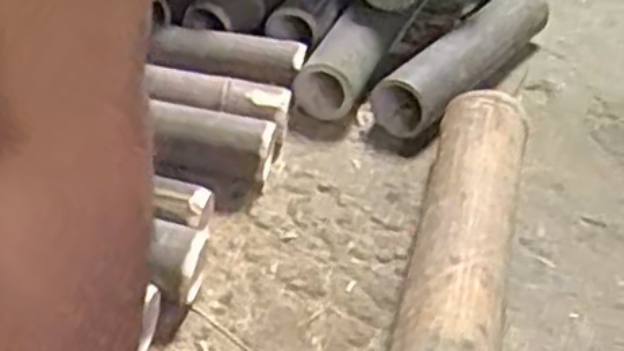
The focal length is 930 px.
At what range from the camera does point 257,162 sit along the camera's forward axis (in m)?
0.856

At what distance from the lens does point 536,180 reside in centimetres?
91.2

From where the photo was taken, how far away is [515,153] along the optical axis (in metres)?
0.812

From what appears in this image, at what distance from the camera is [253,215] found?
0.848 meters

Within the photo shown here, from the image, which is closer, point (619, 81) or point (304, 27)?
point (304, 27)

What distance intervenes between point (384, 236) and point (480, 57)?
28.6 centimetres

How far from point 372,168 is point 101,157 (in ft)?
1.952

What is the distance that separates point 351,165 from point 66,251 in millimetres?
584

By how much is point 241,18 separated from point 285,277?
1.155 ft

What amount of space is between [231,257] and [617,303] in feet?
1.080

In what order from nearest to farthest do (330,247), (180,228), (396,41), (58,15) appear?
(58,15) < (180,228) < (330,247) < (396,41)

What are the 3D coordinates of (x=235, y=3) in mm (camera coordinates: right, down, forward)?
(-84, -189, 1014)

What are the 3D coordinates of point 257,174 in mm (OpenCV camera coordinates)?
(-51, -1, 855)

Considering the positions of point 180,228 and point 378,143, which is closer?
point 180,228

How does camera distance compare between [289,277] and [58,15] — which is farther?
[289,277]

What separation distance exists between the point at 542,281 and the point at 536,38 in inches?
17.50

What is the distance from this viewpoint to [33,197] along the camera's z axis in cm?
33.1

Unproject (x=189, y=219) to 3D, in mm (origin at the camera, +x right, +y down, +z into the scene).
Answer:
(-100, 36, 757)

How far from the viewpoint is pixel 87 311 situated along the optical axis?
1.191 feet

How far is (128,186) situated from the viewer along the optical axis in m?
0.355

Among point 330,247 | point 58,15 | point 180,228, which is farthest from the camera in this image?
point 330,247

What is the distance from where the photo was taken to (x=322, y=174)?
90.1 cm

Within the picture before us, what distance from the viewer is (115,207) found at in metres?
0.355
